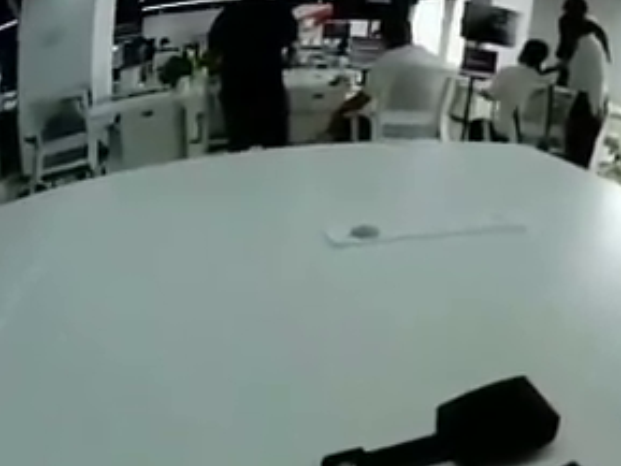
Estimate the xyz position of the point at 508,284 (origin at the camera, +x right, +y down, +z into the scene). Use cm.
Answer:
(21.9, 5.6, 47.0)

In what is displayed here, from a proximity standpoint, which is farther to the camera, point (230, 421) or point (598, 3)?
point (598, 3)

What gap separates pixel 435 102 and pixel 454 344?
8.261ft

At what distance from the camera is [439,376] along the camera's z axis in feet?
1.116

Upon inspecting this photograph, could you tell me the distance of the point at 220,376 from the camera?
359 mm

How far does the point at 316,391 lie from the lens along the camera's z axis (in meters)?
0.335

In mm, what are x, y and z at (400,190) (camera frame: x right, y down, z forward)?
(154, -75, 782)

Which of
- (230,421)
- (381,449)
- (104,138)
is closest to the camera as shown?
(381,449)

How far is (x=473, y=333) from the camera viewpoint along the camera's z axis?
1.279 feet

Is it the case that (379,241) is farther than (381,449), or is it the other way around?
(379,241)

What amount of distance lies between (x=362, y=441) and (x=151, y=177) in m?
0.799

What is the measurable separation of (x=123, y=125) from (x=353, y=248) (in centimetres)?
275.6

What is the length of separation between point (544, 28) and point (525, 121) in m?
3.616

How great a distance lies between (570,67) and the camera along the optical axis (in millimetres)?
2800

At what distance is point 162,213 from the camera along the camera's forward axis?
0.724 m

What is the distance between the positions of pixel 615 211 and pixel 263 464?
2.559 ft

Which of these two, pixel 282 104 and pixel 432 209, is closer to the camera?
pixel 432 209

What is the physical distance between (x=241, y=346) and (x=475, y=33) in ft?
11.938

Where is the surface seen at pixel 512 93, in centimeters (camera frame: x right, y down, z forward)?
(137.2, -106.1, 296.9)

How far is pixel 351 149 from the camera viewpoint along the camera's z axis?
3.523 ft

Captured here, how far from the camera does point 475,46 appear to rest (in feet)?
11.266

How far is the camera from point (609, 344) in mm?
357

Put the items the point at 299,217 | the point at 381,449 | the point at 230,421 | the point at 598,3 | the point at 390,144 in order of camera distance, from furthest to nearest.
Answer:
the point at 598,3, the point at 390,144, the point at 299,217, the point at 230,421, the point at 381,449
